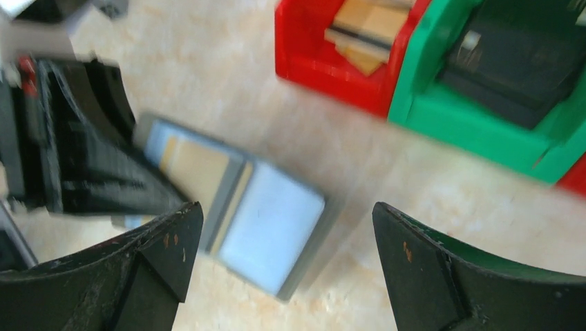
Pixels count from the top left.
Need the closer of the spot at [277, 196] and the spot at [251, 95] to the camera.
spot at [277, 196]
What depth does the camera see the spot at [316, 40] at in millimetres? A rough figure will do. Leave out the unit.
308
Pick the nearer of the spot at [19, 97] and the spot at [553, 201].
spot at [19, 97]
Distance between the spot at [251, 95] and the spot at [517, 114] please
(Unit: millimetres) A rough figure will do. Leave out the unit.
254
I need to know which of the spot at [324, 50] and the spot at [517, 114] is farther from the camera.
spot at [324, 50]
